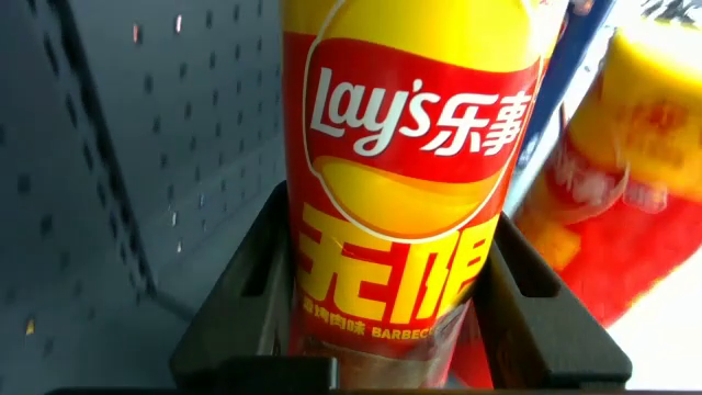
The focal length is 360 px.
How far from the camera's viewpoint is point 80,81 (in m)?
0.180

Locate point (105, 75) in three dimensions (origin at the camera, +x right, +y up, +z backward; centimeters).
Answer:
(-12.8, 6.6, -18.7)

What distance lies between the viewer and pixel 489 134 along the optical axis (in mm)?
67

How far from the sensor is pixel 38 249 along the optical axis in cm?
19.5

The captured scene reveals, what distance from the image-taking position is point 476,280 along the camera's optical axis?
9.1 cm

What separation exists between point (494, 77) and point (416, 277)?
0.142 feet

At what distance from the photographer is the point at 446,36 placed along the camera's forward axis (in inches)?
2.24

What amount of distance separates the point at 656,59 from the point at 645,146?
0.091 ft

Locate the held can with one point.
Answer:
(647, 143)

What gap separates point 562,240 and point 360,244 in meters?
0.120

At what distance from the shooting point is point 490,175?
0.072 metres

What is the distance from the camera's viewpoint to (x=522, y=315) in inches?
2.95

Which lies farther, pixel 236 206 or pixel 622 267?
pixel 236 206

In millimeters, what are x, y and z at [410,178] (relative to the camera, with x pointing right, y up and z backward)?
(11, 4, -68)

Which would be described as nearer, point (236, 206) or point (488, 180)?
point (488, 180)

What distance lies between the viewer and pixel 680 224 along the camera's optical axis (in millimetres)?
128

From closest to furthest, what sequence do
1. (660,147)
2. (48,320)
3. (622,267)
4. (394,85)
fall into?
(394,85) → (660,147) → (622,267) → (48,320)

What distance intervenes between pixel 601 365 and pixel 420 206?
4.4 centimetres
